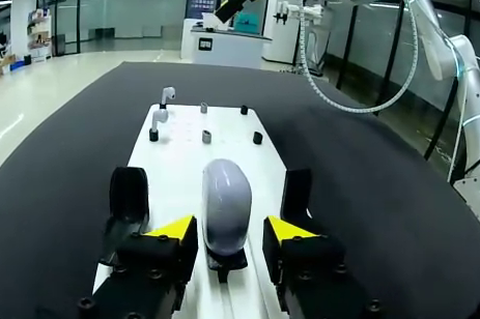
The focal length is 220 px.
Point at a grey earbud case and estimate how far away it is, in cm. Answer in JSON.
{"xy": [227, 206], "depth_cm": 9.3}
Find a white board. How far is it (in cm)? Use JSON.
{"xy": [215, 302], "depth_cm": 9.6}
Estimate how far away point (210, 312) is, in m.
0.09
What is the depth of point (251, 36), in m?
2.31
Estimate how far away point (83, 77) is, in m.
2.48
